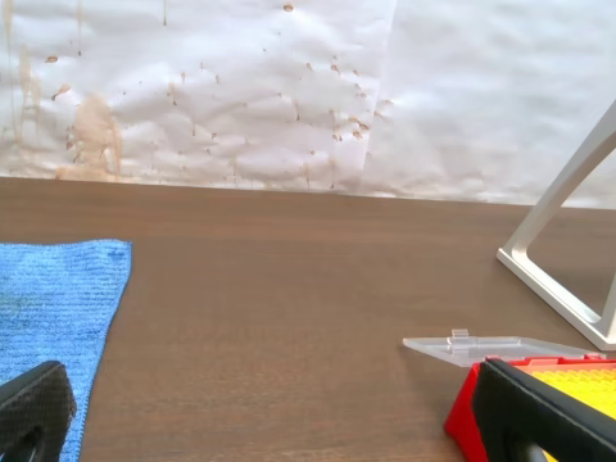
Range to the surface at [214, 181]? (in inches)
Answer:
23.9 inches
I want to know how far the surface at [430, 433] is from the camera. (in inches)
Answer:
11.9 inches
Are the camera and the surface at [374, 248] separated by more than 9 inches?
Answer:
yes
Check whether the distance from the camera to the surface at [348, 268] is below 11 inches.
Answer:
no
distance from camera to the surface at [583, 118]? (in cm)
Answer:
71.6 centimeters
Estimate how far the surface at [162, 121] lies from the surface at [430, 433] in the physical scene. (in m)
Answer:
0.478 meters
